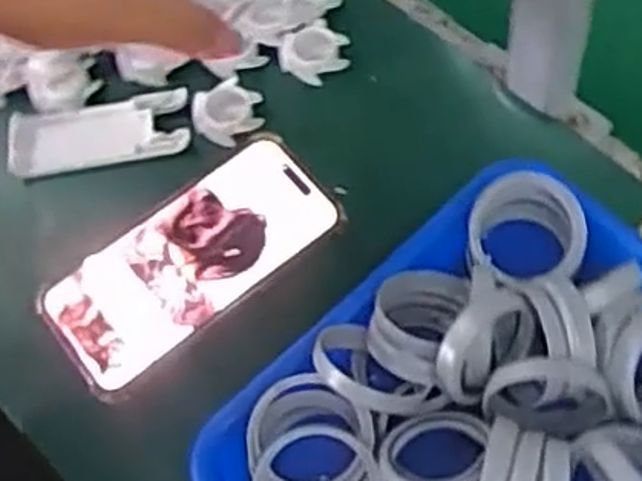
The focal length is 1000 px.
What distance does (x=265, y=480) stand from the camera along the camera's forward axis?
484 millimetres

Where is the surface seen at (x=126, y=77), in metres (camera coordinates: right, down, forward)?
(-0.123, -0.104, 0.639)

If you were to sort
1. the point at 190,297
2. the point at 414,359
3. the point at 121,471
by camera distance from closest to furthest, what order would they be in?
the point at 414,359 < the point at 190,297 < the point at 121,471

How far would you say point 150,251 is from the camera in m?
0.570

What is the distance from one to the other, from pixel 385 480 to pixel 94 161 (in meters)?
0.280

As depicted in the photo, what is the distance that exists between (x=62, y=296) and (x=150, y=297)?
5.1cm

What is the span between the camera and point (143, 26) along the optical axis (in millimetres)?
428

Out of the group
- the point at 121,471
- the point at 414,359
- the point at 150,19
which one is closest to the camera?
the point at 150,19

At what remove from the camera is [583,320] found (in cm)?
46.8

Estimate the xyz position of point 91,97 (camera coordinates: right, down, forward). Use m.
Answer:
(-0.146, -0.092, 0.646)

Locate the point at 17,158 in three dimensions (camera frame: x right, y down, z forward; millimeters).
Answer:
(-184, -50, 618)

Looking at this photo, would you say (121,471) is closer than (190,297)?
No

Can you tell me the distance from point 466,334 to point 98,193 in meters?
0.292

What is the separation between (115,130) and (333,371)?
24.0 cm

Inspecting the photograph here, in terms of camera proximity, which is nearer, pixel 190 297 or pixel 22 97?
pixel 190 297

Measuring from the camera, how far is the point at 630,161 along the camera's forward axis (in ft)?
1.880

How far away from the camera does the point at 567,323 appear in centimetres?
46.9

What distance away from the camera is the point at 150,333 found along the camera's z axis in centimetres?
54.8

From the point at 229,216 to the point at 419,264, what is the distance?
0.117 meters

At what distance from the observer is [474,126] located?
59.4 centimetres

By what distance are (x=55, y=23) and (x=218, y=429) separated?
20.9 cm

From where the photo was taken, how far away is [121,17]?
1.389ft

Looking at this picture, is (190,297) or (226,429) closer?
(226,429)
